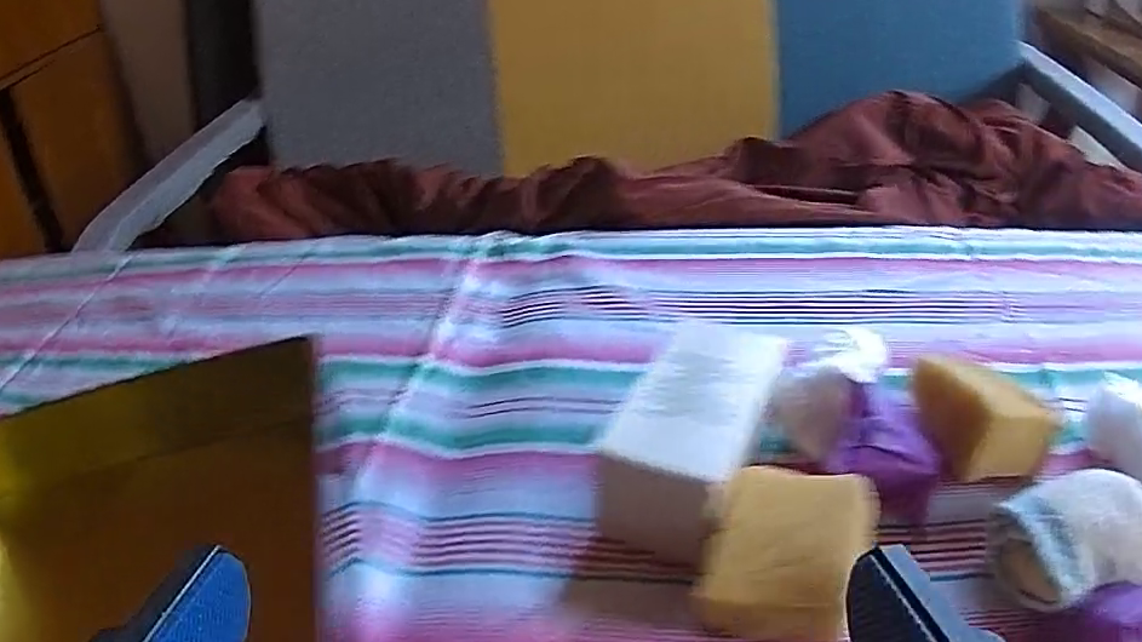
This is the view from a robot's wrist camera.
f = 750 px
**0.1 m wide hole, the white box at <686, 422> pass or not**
yes

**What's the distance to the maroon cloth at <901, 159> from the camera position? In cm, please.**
around 59.9 cm

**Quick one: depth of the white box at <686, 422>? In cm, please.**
around 28.3 cm

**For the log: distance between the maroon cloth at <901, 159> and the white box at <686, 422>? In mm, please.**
around 452 mm

